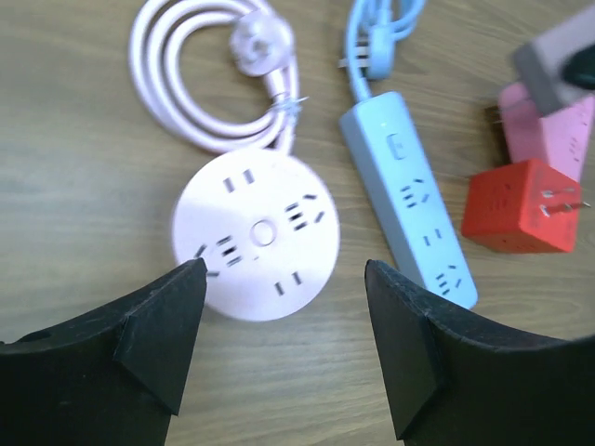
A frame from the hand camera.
Q: Is the pink block located at 556,138 still farther away than 9 cm along the line the tool tip is pointing?
A: yes
Q: Is the robot's tool lined up with the plug located at 261,41, allowing 1.8 cm of error?
A: no
Q: how far forward along the tool axis is the plug located at 261,41 relative to the finger tips
Measure in cm. A rough figure will do.
A: 14 cm
